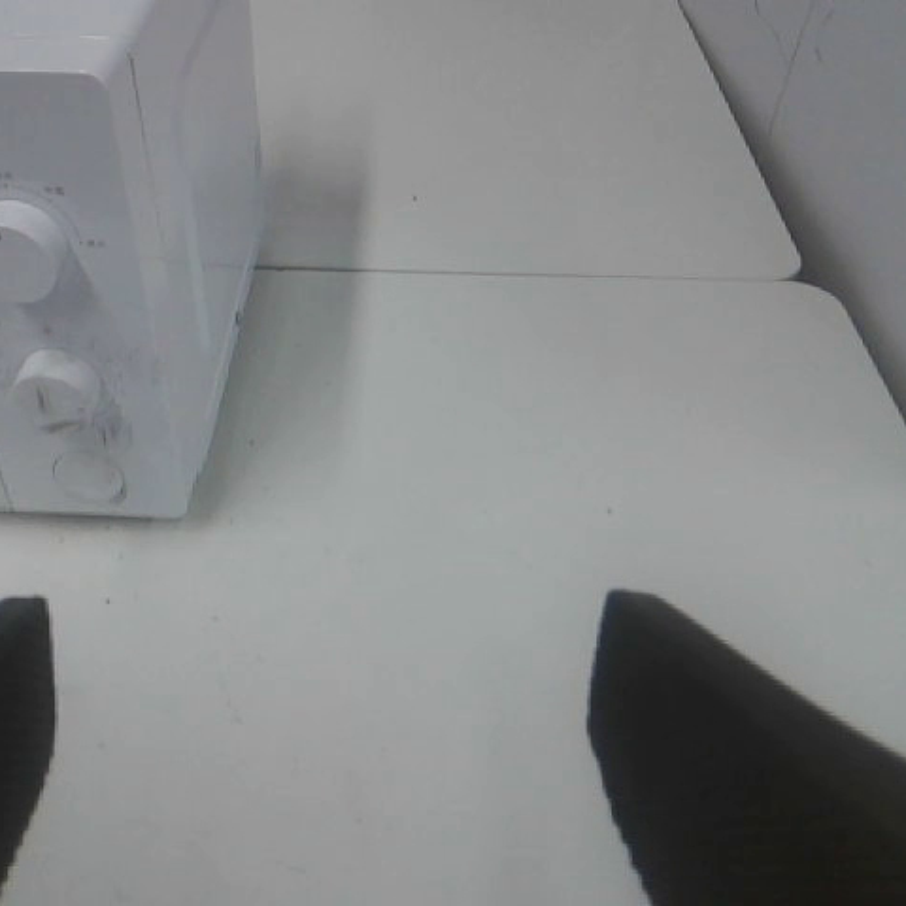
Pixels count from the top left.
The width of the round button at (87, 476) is 4 cm.
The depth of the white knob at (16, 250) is 36 cm.
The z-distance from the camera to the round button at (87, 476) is 47 cm.
